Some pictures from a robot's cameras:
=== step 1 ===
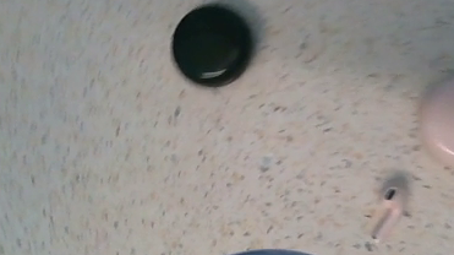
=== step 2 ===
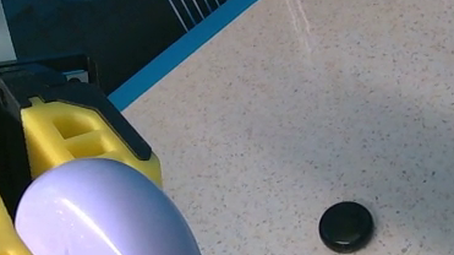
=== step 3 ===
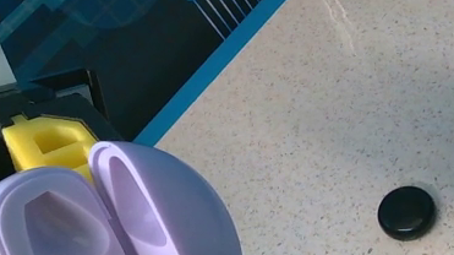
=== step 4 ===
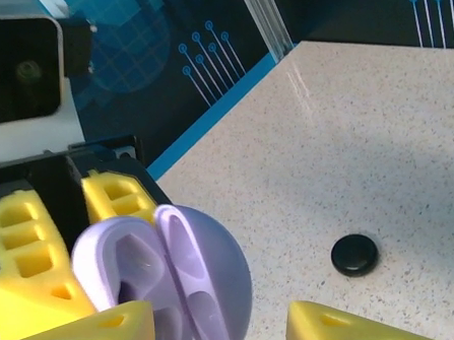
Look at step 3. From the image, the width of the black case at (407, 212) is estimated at 0.048 metres.
